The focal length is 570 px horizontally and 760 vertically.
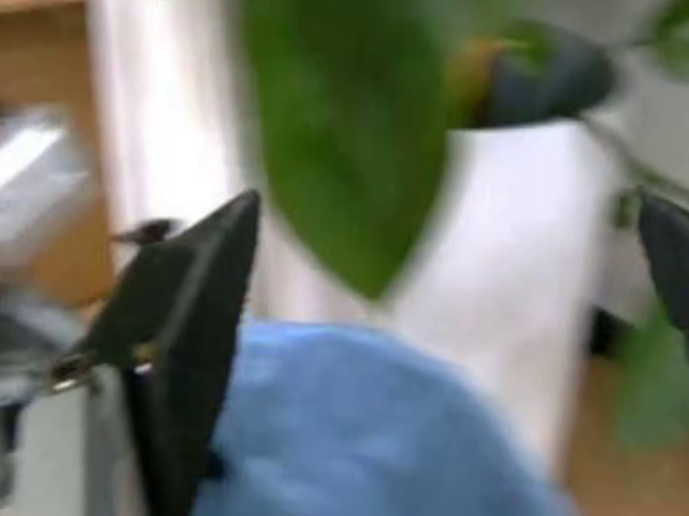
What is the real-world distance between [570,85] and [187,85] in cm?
52.7

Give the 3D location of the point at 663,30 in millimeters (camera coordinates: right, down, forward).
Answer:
(199, -106, 333)

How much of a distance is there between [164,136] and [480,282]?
21.04 inches

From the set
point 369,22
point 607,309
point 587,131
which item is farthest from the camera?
point 607,309

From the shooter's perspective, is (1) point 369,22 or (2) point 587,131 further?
(2) point 587,131

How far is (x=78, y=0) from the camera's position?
0.801m

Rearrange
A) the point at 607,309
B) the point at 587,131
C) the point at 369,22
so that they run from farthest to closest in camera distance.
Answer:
the point at 607,309, the point at 587,131, the point at 369,22

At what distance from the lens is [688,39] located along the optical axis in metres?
0.329

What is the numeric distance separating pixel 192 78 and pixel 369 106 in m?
0.539

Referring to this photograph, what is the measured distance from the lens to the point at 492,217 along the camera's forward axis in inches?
16.80

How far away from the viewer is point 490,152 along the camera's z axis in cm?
40.5

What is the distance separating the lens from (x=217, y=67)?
75.0cm

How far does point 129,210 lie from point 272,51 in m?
0.556

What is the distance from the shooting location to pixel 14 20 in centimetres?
81.0

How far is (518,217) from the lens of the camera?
0.431m

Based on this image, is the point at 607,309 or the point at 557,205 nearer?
the point at 557,205

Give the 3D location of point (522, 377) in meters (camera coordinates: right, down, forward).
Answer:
(0.158, 0.080, 0.498)

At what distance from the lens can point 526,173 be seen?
41.7cm

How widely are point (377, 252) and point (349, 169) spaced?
0.040 meters

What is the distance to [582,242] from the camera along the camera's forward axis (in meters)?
0.468

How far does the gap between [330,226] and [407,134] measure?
84 millimetres

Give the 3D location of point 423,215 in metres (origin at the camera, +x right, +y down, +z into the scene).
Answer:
(0.043, -0.017, 0.303)
